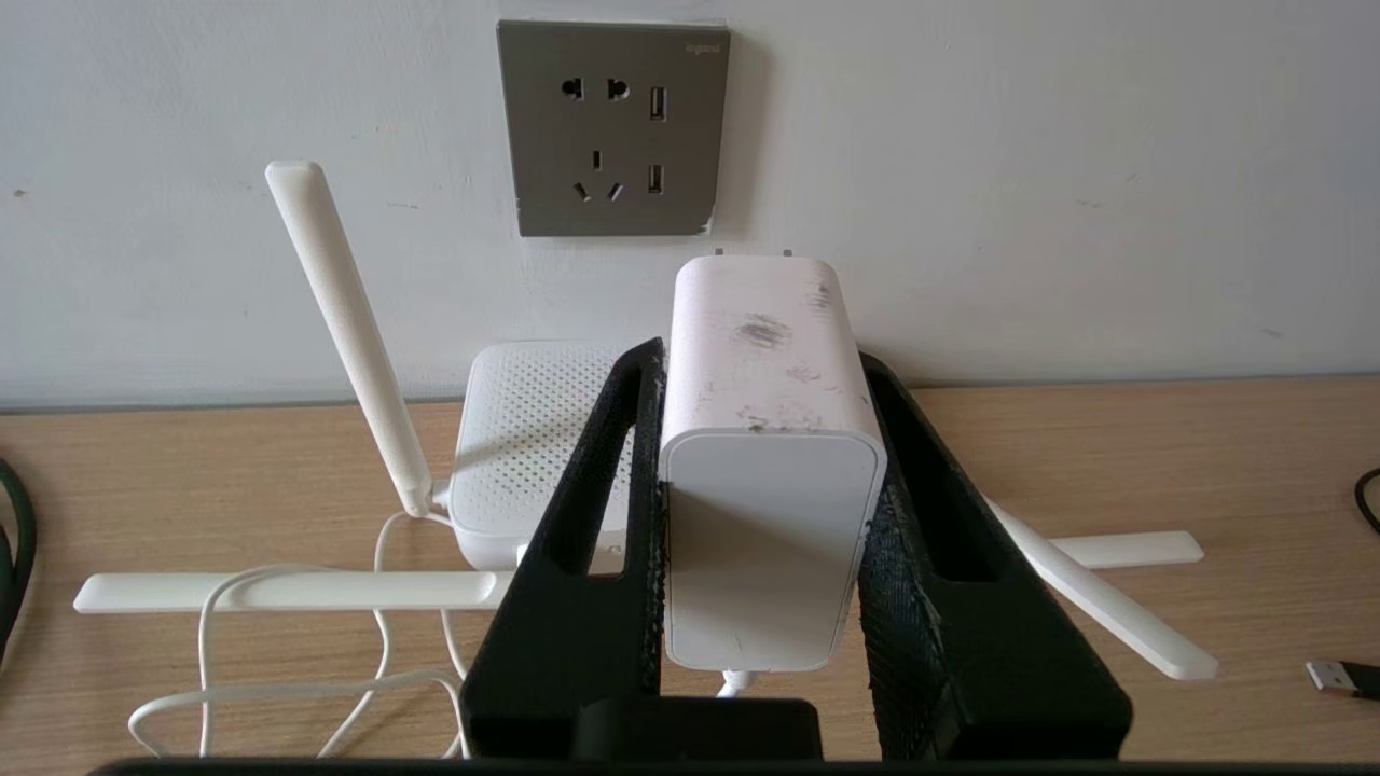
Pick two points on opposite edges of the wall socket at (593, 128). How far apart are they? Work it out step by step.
Physical size: about 8.4 cm
Endpoints: (508, 128), (720, 128)
Size in the image = 720 - 508 = 212 px
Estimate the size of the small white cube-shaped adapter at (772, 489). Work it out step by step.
Physical size: about 7.1 cm
Endpoints: (769, 671), (776, 257)
Size in the image = sqrt((776 - 769)^2 + (671 - 257)^2) = 414 px
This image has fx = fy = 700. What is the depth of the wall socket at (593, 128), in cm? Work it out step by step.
Distance from the camera = focal length * physical size / size in the image = 700 * 8.4 / 212 = 27.7 cm
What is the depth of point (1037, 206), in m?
0.327
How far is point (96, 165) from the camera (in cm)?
27.3
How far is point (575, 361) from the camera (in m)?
0.341
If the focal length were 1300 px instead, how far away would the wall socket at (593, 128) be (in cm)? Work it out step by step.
Distance from the camera = focal length * physical size / size in the image = 1300 * 8.4 / 212 = 51.5 cm
